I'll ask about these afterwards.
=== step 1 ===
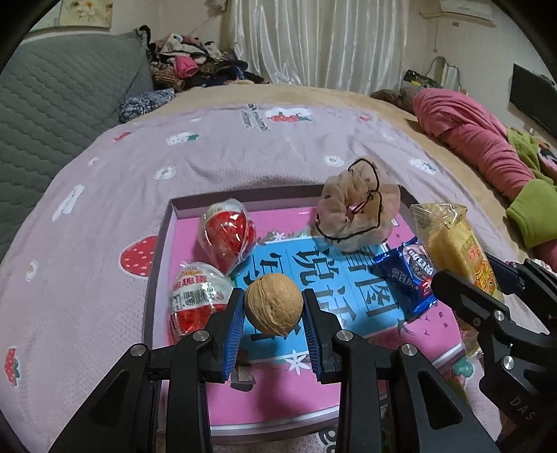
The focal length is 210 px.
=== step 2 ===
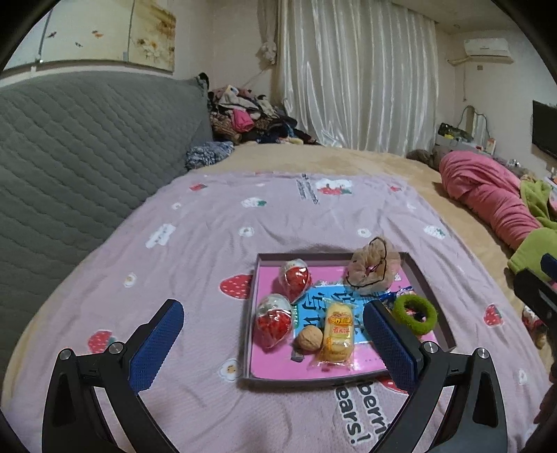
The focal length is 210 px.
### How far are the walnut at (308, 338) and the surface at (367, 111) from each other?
2687 mm.

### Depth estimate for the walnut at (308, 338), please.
253 mm.

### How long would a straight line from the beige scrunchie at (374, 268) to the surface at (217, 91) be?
2036 mm.

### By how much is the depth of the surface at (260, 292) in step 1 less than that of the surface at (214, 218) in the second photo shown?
427 mm.

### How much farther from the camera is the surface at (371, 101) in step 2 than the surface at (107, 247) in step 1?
1810 mm.

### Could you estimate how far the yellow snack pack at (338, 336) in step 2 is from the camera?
249 mm.

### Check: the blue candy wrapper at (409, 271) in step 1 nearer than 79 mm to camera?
No.

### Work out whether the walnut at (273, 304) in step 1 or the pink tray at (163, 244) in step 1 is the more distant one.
The pink tray.

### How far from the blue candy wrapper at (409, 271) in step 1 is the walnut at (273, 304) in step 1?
144 mm.

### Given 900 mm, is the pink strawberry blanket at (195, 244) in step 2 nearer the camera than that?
Yes.

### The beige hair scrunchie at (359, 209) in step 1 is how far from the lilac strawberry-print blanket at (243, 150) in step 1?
228 mm.

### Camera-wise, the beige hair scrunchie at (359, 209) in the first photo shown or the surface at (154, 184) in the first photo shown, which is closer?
The beige hair scrunchie at (359, 209) in the first photo shown.

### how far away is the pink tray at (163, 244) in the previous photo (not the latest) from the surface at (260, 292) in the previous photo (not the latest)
132 mm.

